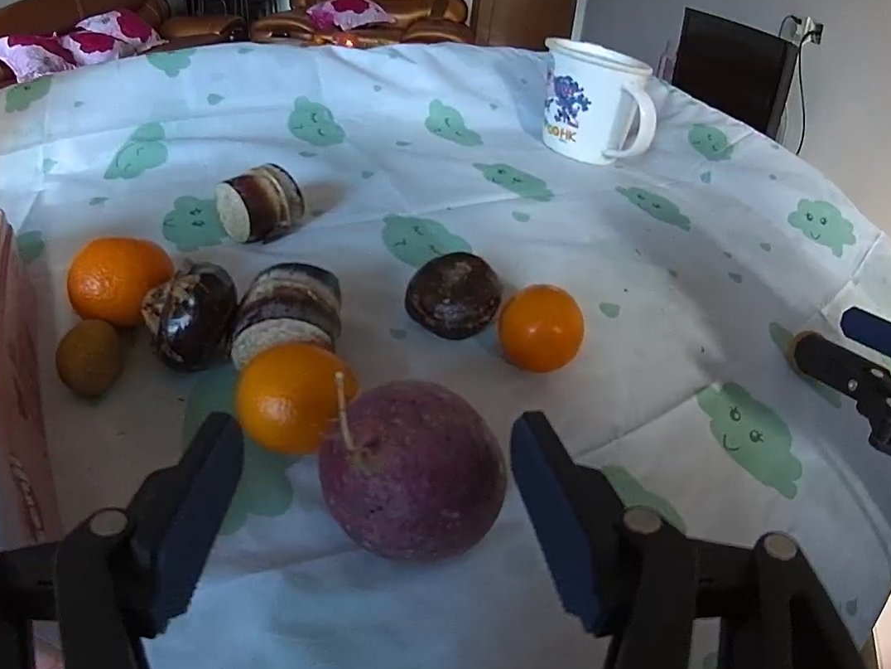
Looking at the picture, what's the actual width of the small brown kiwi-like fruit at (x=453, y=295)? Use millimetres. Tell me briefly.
About 38 millimetres, judging by the image.
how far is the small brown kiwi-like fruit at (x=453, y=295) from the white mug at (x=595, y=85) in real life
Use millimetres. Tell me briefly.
Somewhere around 274 millimetres.
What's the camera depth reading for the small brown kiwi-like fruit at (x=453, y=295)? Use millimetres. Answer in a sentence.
I'd say 206 millimetres.
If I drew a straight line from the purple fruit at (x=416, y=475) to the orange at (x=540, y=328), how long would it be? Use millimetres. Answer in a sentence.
My estimate is 98 millimetres.
